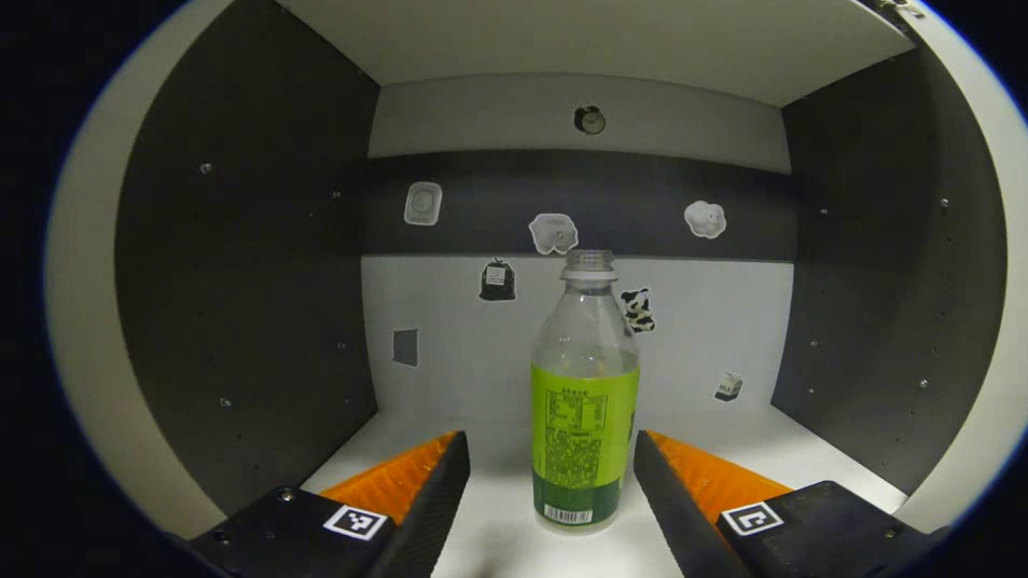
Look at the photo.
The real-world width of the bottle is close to 2.2 in.
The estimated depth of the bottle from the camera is 6.5 in.
